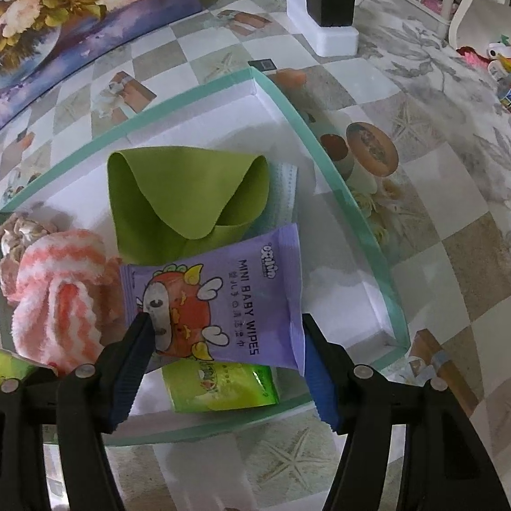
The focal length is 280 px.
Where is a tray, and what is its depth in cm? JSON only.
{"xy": [239, 112], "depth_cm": 21.2}
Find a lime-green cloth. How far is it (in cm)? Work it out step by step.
Location: (180, 202)
Edge pixels: (111, 209), (267, 197)
Size in the image = sqrt((267 - 111)**2 + (209 - 197)**2) = 156 px
Real size ~ 8.5 cm
Depth = focal length * real size / size in the image = 280 * 8.5 / 156 = 15.3 cm
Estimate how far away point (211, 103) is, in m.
0.212
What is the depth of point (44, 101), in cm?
31.5
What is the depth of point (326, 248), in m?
0.167
